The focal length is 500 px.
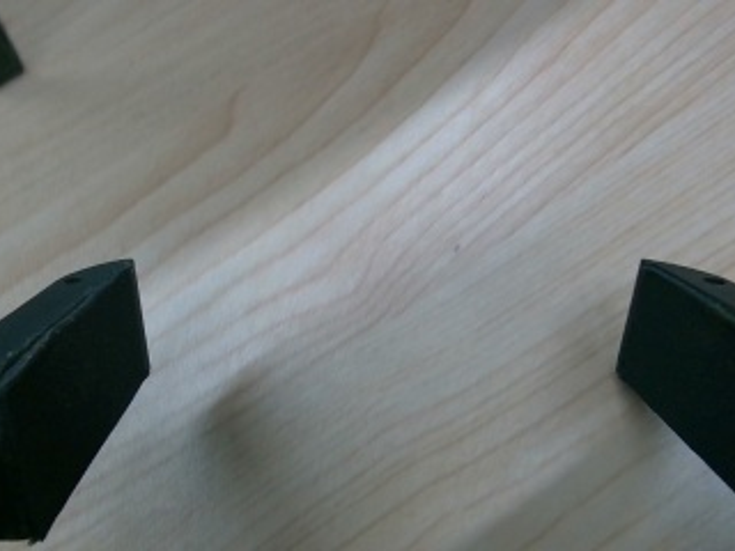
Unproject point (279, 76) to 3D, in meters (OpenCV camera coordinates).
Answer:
(-0.034, -0.077, 0.190)

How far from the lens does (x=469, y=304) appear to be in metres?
0.142

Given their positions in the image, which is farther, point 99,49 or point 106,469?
point 99,49

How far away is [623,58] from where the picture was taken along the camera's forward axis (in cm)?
17.5

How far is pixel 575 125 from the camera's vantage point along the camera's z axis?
6.48 inches

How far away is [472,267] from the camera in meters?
0.147

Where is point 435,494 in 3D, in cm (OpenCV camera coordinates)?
(1.6, 5.3, 12.2)

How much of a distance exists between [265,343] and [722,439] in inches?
4.18

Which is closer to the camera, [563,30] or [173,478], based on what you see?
[173,478]

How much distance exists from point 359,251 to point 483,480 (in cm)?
7.2

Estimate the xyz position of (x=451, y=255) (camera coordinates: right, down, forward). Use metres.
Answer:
(0.025, -0.006, 0.149)

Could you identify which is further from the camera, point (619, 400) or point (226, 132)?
point (226, 132)

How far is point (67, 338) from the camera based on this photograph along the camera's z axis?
7.0 cm

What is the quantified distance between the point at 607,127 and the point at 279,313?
0.119m

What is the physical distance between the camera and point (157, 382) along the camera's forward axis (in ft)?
0.465

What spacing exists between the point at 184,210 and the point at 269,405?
0.247ft

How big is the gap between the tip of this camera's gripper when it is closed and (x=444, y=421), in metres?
0.043

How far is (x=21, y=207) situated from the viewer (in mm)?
176

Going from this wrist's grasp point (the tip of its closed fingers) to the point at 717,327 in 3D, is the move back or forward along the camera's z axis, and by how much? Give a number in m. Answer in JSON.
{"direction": "back", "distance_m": 0.034}

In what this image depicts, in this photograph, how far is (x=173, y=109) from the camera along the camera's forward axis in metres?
0.189

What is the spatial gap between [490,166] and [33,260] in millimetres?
157

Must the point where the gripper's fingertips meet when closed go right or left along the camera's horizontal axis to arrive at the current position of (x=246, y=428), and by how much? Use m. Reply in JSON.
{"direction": "left", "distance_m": 0.036}

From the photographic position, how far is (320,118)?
178 mm

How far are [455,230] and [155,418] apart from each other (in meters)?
0.103

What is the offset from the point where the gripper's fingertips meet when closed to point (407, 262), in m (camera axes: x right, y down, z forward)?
(0.008, -0.006, 0.038)
